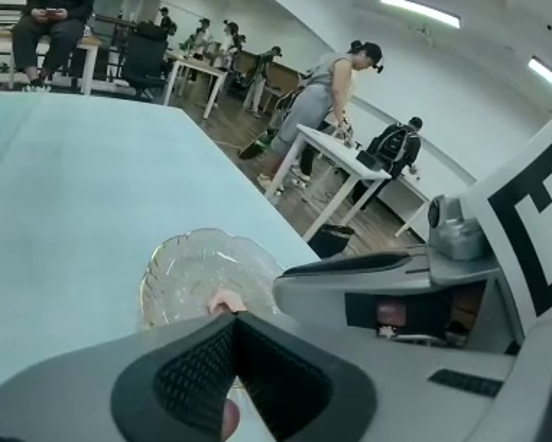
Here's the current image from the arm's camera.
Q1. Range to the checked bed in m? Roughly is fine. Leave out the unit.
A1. Not found.

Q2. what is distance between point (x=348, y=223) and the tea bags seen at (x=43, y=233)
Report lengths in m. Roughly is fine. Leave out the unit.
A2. Can't see any tea bags.

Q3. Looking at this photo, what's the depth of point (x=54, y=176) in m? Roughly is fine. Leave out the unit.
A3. 0.18

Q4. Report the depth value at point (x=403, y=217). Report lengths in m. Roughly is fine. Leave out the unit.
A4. 3.72

